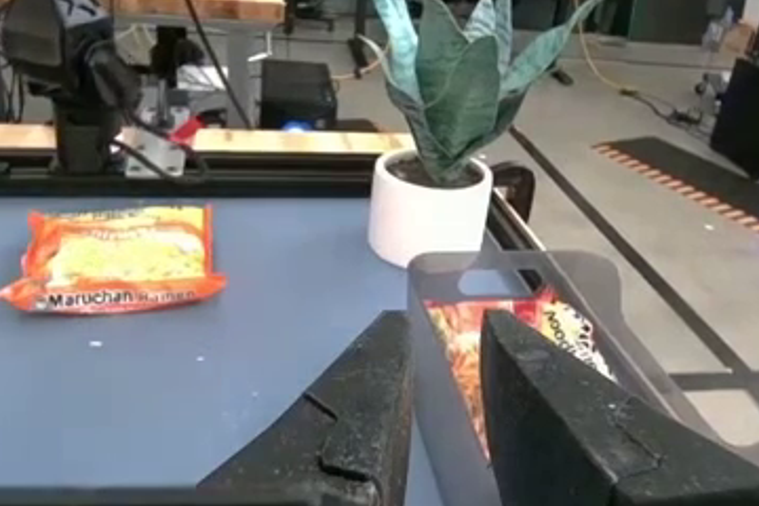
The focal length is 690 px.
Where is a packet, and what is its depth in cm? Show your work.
Pixel: (114, 262)
Edge pixels: (22, 266), (209, 256)
Size in the image = √((209 - 22)² + (266 - 256)²) = 187 px
Real size ≈ 12.2 cm
Depth = focal length · real size / size in the image = 690 · 12.2 / 187 = 45.0 cm
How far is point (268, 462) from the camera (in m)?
0.061
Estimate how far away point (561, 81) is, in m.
4.363
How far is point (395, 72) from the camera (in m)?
0.515
